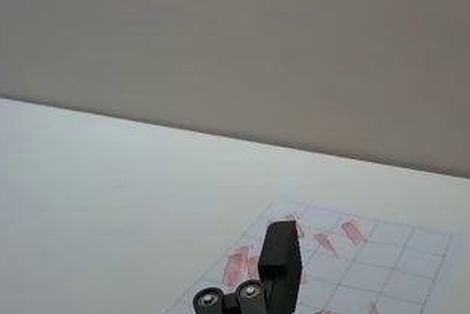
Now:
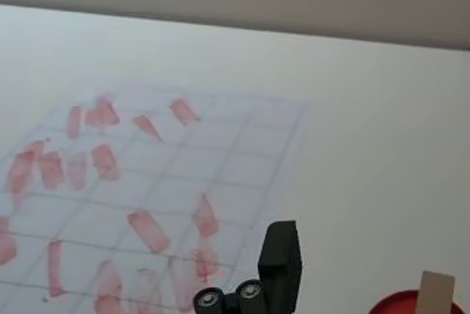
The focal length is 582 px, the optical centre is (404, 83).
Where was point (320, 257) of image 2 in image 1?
out of view
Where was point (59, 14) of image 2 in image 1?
[255, 145]
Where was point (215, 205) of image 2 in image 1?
[382, 313]
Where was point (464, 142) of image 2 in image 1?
out of view
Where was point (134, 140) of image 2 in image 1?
[317, 253]
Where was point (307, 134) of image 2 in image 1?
[455, 261]
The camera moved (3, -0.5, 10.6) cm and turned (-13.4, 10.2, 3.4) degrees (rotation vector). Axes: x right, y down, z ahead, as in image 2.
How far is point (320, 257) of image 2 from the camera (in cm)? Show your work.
Match in image 1: out of view, so can't triangulate
Depth by eye ≈ 37.0 cm
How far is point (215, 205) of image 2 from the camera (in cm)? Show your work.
Match in image 1: (382, 313)
Lens distortion: small
Corrected for the turn = (382, 313) rotated by (13.4, -10.2, -3.4) degrees = (290, 173)
Parallax in x = 290 - 215 = 75 px
Pixels from centre = 290 - 404 = -114 px
Depth = (focal length × move right - pixels from centre × move ahead) / parallax = (582 × 3 - (-114) × 10.6) / 75 = (1746 - (-1208.4)) / 75 = 2954.4 / 75 = 39.4 cm
